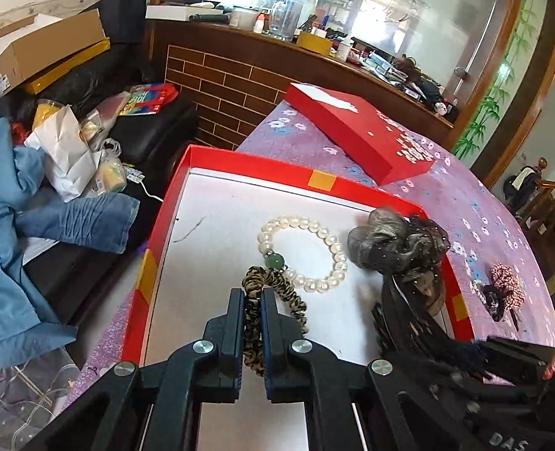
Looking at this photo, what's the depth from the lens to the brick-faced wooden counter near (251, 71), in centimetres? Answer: About 74 cm from the camera.
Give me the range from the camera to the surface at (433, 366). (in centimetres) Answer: Roughly 11 cm.
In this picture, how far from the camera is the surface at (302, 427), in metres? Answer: The depth is 0.11 m.
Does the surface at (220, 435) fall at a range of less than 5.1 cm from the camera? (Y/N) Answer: N
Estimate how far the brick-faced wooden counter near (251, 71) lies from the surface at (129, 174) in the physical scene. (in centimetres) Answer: Looks like 51 cm.
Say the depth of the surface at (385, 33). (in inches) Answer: Depth: 26 in.
